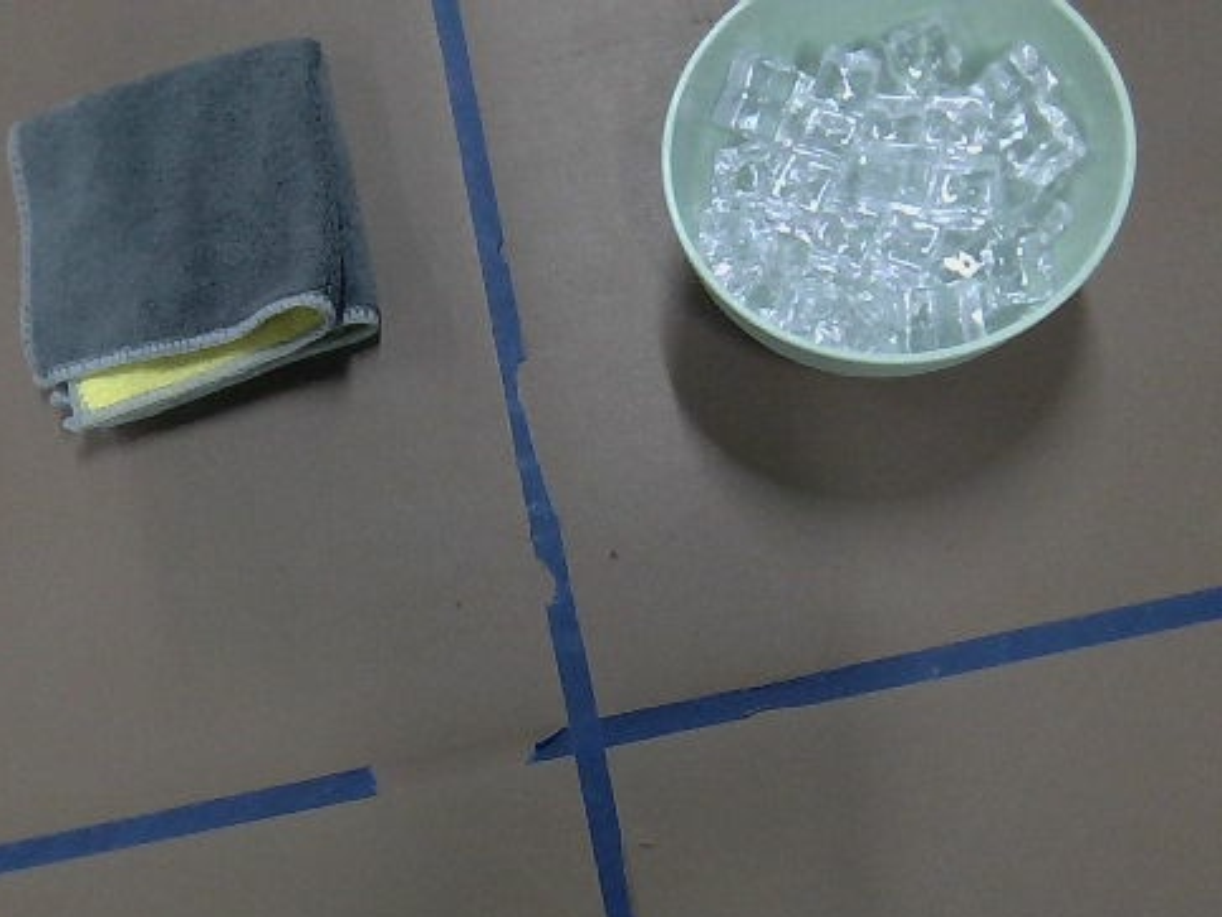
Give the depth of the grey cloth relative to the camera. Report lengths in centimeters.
41.9 centimeters
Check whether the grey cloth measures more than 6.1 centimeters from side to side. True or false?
true
